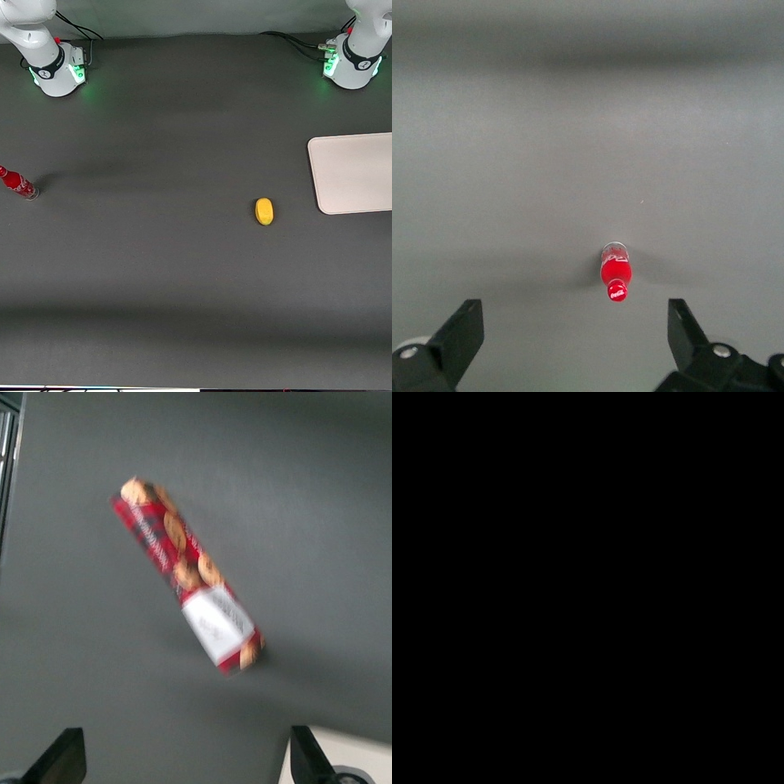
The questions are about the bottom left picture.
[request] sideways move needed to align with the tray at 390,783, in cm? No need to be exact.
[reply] It comes to 23 cm right.
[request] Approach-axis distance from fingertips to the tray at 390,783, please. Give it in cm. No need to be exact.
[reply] 23 cm from the fingertips.
